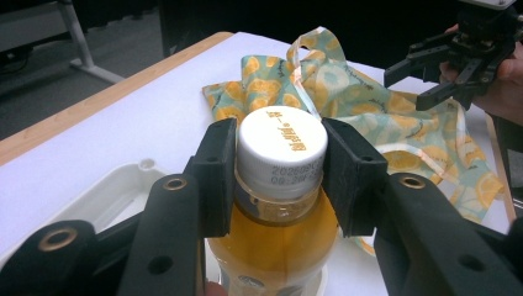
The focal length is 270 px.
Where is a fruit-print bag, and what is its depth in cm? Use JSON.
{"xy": [426, 144], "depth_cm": 28.5}
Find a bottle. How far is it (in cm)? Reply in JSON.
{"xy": [271, 253], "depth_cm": 9.3}
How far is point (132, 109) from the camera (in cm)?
37.2
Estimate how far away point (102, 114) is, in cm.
35.9
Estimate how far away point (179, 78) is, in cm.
44.4
